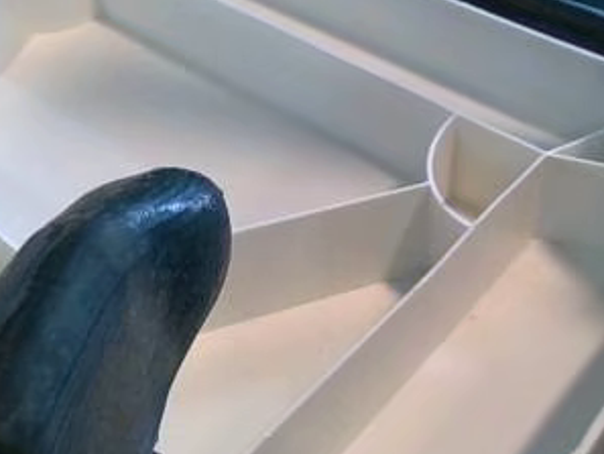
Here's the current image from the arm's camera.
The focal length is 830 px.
pixel [505, 237]-pixel [171, 224] closer to camera: pixel [171, 224]
depth of pixel [440, 208]: 21.0 cm
farther from lens, pixel [411, 377] or pixel [165, 72]: pixel [165, 72]
